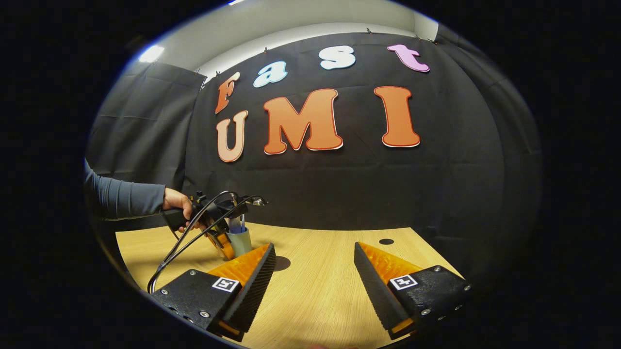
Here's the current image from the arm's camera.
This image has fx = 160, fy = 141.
**Question:** which of the spot at (351, 63) and the spot at (237, 165) does the camera see from farther away
**Answer:** the spot at (237, 165)

**Question:** From the spot at (381, 114), how far is the spot at (351, 63) (inches)?
**Answer:** 13.3 inches

**Question:** I want to know how far the spot at (336, 72) is from the camera. In inches, please.
**Answer:** 21.2 inches

**Question:** Report the depth difference of the spot at (318, 223) with respect to the spot at (415, 149). In inches, please.
**Answer:** 6.4 inches

**Question:** At what distance from the camera does the spot at (381, 114) appear (inches)?
**Answer:** 19.7 inches

